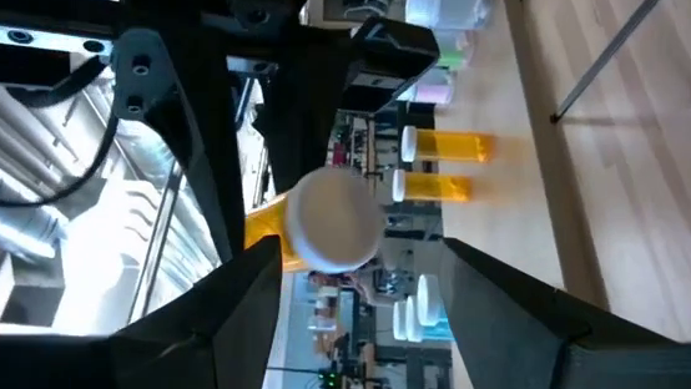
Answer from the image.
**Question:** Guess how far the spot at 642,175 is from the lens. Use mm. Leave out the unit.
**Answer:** 349

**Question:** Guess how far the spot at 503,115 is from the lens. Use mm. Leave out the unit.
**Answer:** 278

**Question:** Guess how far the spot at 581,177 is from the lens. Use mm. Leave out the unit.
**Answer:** 437

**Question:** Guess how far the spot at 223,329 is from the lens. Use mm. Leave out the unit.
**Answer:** 60

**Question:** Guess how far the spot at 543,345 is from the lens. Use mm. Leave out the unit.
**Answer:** 66

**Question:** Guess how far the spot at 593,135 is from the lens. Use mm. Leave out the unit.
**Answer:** 420

